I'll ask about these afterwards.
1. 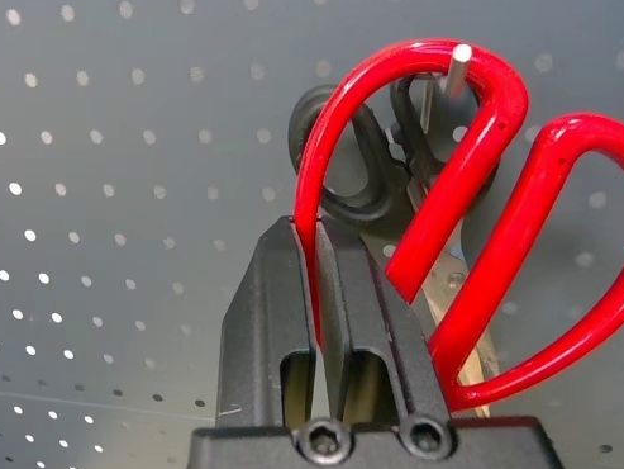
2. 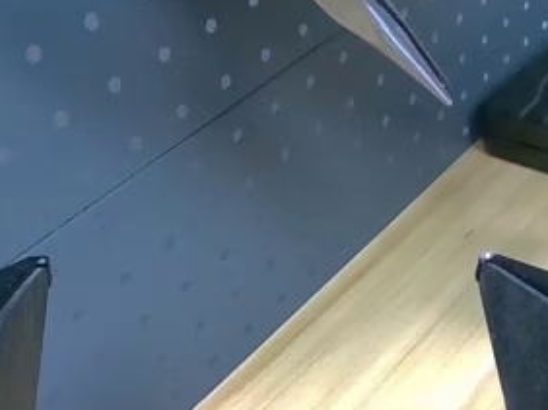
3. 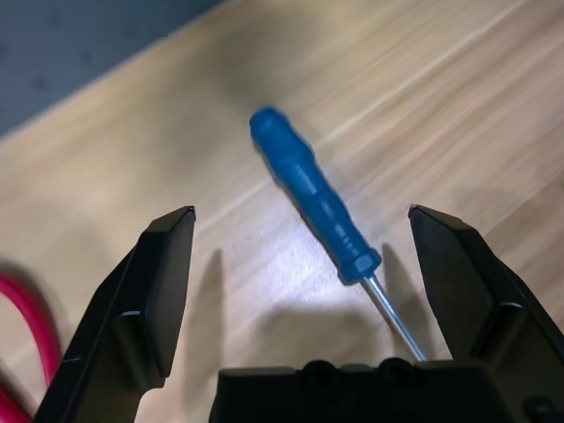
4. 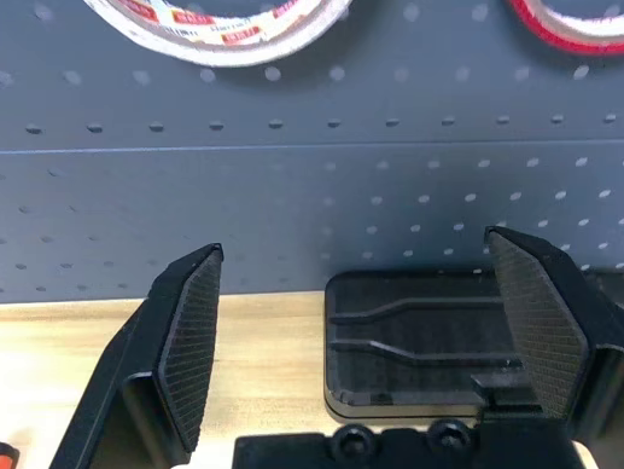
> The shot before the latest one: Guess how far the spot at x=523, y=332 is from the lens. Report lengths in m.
0.077
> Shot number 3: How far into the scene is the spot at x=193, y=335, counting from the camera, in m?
0.170
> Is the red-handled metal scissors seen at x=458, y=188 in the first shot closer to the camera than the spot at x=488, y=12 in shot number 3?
Yes.
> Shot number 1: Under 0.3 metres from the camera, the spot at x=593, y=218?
Yes.
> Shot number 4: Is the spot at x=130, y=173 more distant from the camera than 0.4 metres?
No.
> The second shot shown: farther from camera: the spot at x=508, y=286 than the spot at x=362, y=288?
No.
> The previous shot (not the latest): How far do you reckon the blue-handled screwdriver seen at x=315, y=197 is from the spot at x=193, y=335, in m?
0.081
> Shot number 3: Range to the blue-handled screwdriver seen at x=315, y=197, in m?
0.168
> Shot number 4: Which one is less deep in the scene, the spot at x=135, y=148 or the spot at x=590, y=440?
spot at x=590, y=440
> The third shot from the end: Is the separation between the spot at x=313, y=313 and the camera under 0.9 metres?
Yes.
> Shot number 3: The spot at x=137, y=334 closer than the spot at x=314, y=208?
Yes.
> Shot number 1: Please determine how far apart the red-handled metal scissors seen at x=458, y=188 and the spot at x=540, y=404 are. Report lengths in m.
0.133
